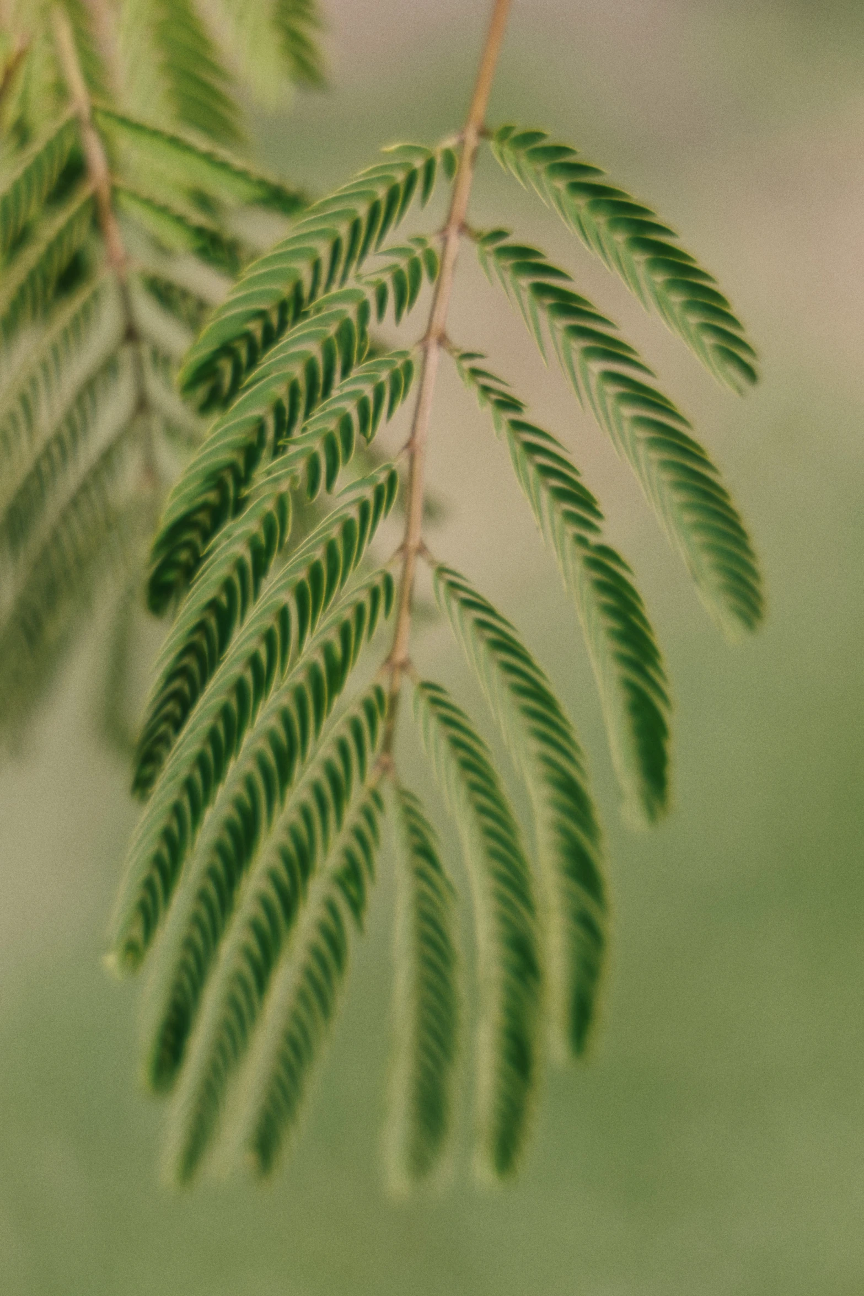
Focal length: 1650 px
- How long is the drooping frond near [492, 927] please? Roughly is fine. Write numbers in words.
- nine centimetres
- What depth does the camera see the narrow green leaflet near [236, 708] at? Roughly is fine. Write numbers in words.
- twenty-eight centimetres
